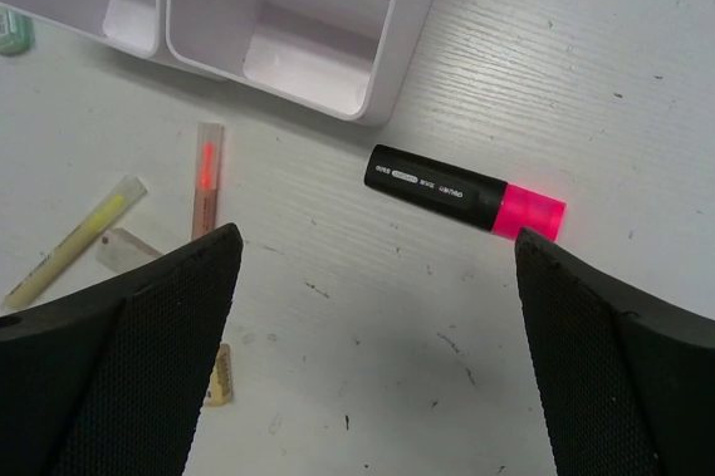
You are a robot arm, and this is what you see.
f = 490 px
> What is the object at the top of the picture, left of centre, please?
It is a white plastic container with open compartments.
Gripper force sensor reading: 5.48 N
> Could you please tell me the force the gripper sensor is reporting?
5.48 N
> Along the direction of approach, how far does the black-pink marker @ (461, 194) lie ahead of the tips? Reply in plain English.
Something like 75 mm.
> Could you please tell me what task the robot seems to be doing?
Picking up a highlighter
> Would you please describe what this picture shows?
Two dark gripper fingers reach over a scuffed white table holding a black and pink highlighter, a white compartment container, and a few small stationery items on the left.
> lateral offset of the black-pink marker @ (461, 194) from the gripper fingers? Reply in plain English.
Around 39 mm right.
